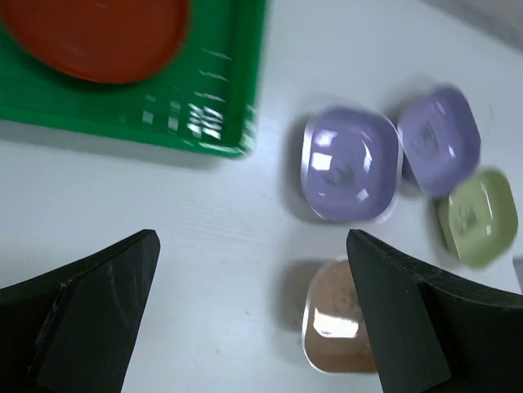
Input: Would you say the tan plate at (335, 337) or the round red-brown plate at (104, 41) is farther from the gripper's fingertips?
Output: the tan plate
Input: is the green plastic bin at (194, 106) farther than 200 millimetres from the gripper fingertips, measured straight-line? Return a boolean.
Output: true
